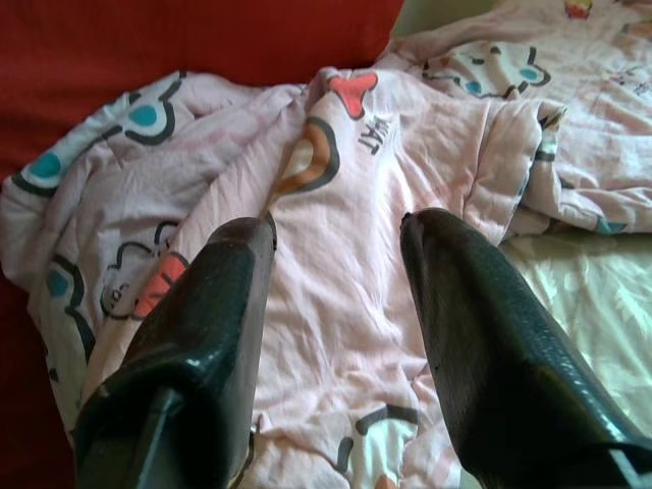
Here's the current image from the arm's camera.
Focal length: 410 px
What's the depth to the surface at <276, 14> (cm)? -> It's 47.5 cm away.
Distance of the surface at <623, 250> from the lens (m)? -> 0.428 m.
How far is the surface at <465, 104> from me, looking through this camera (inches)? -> I'd say 18.2 in.
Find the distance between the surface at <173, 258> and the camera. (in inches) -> Somewhere near 13.0 in.
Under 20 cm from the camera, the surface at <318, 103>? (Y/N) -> N
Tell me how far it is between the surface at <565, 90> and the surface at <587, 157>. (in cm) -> It's about 22.3 cm.
